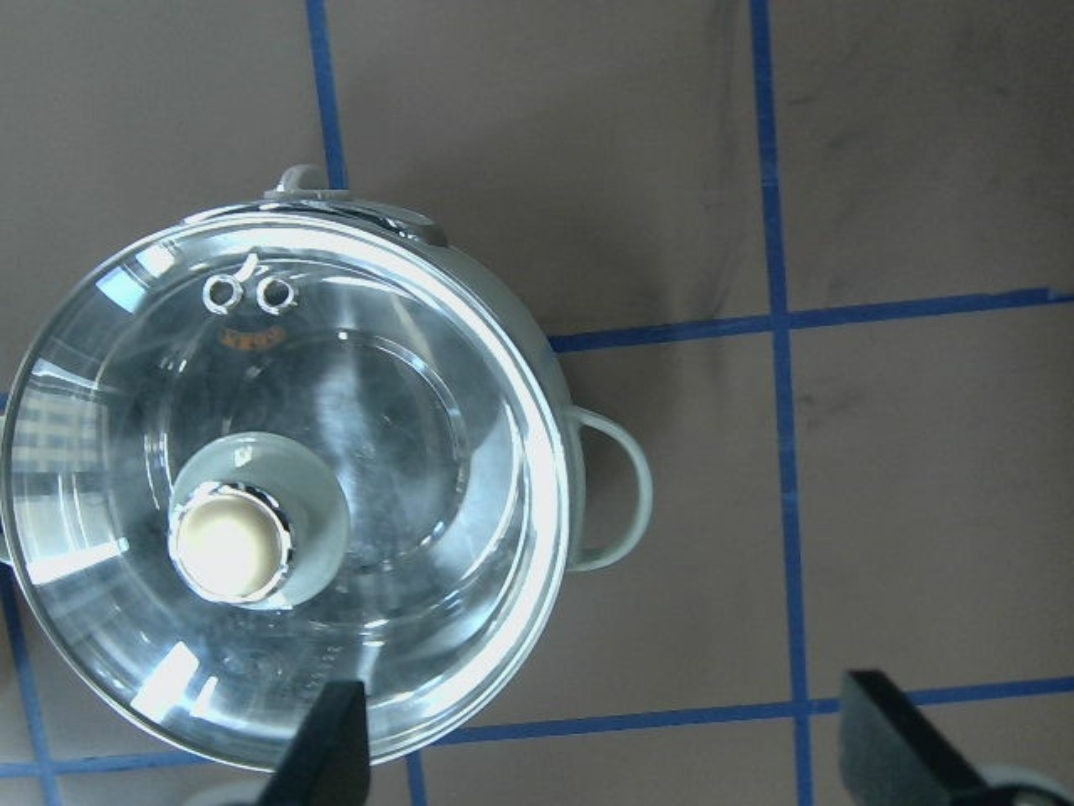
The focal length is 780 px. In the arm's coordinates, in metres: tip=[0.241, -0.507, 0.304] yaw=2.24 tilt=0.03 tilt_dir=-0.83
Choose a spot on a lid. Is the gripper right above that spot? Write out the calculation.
Lid: pixel (286, 477)
Going straight down, the gripper lands at: (582, 500)
Offset right in the image ≈ -0.110 m
Offset up in the image ≈ 0.021 m
Image right, in the arm's axes = (cos(yaw), sin(yaw)) = (cos(2.24), sin(2.24)) = (-0.620, 0.784)
Image up, in the arm's axes = (-sin(yaw), cos(yaw)) = (-0.784, -0.620)
Move = offset right · image right + offset up · image up = -0.110 · (-0.620, 0.784) + 0.021 · (-0.784, -0.620) = (0.052, -0.099) m
Target = tip + move = (0.241, -0.507) + (0.052, -0.099) = (0.293, -0.606) m
Length of the move = √(0.052² + (-0.099)²) = 0.112 m
Lined up (within 0.02 m)? 0.112 ≥ 0.02, so no
